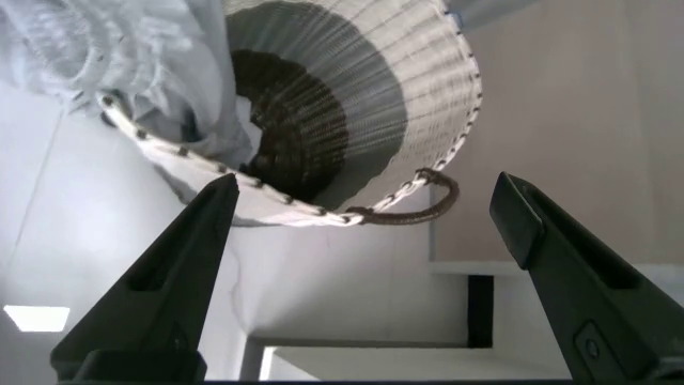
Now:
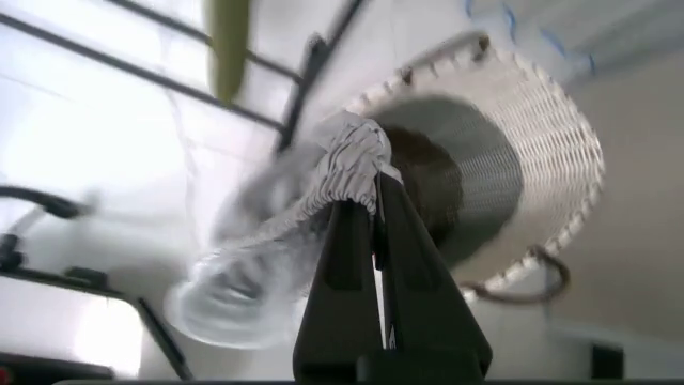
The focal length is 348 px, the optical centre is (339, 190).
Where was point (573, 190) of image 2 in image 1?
[455, 118]
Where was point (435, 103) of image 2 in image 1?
[313, 19]
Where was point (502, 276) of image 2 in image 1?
[391, 197]
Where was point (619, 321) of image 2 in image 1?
[490, 254]
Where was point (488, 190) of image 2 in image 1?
[374, 129]
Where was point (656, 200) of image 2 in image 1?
[517, 142]
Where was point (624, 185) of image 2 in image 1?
[491, 131]
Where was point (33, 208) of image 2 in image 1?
out of view
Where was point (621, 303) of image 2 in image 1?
[491, 238]
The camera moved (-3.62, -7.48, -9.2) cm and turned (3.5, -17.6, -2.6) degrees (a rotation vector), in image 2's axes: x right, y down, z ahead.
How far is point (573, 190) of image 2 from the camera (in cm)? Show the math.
Same point in image 1: (455, 118)
Lens distortion: small
With the camera's turn undone = (455, 118) rotated by (-3.5, 17.6, 2.6) degrees = (593, 138)
Shift in y = 138 - 190 = -52 px
Pixels from centre = 138 - 190 = -52 px
Depth = (focal length * move down - pixels from centre * move ahead) / shift = (348 * (-7.48) - (-52) * (-9.2)) / (-52) = (-2603.04 - 478.4) / (-52) = -3081.44 / (-52) = 59.3 cm
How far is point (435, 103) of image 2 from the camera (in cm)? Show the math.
Same point in image 1: (313, 19)
Lens distortion: small
With the camera's turn undone = (313, 19) rotated by (-3.5, 17.6, 2.6) degrees = (428, 42)
Shift in y = 42 - 103 = -61 px
Pixels from centre = 42 - 190 = -148 px
Depth = (focal length * move down - pixels from centre * move ahead) / shift = (348 * (-7.48) - (-148) * (-9.2)) / (-61) = (-2603.04 - 1361.6) / (-61) = -3964.64 / (-61) = 65.0 cm
